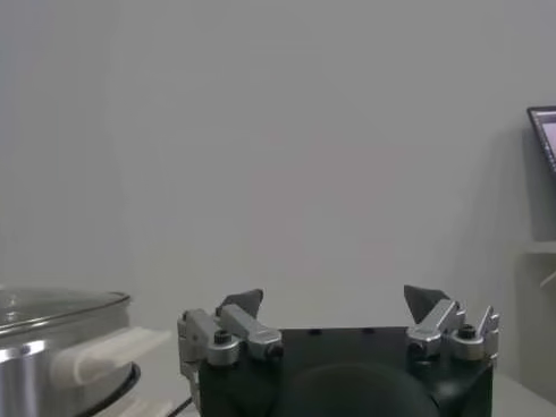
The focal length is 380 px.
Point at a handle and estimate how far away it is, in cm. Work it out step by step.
Pixel: (93, 358)
Edge pixels: (51, 375), (170, 333)
Span in pixels = sqrt((170 - 51)**2 + (375 - 333)**2) = 126 px
True span ~ 9.1 cm
Distance from the camera = focal length * true span / span in pixels = 380 * 9.1 / 126 = 27.4 cm
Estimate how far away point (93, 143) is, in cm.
62.2
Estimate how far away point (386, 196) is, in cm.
65.7
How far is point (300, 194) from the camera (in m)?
0.644
